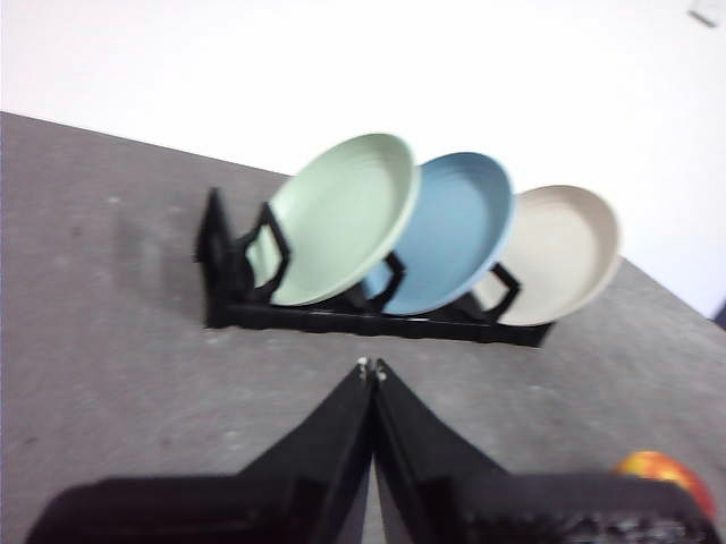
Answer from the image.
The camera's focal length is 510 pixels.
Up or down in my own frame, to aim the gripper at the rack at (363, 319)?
down
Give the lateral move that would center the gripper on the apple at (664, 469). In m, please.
0.220 metres right
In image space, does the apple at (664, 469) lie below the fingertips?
yes
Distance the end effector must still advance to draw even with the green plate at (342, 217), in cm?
38.8 centimetres
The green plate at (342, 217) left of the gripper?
yes
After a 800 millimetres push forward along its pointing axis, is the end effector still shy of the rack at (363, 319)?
no
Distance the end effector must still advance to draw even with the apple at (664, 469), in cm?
19.8 centimetres
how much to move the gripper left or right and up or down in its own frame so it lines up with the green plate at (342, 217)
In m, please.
0.029 metres left and 0.056 metres down
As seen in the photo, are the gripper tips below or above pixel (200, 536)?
above
